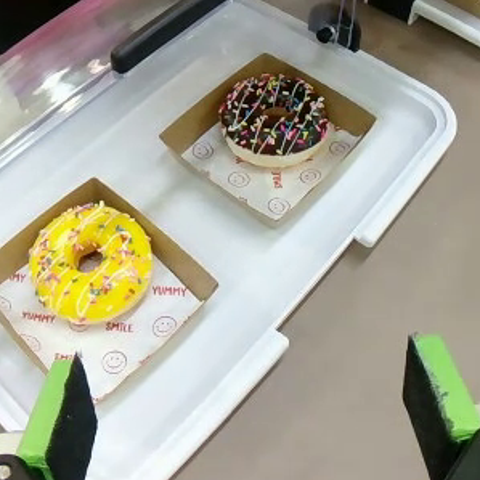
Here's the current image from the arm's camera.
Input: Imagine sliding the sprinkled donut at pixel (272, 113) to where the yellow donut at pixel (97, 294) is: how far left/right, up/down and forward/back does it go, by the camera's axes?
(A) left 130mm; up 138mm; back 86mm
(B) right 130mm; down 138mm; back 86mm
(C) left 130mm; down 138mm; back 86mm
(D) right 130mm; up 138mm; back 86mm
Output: (C)
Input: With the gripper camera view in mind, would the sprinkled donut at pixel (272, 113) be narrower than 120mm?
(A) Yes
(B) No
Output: (A)
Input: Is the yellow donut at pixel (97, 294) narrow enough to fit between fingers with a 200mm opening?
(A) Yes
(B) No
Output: (A)
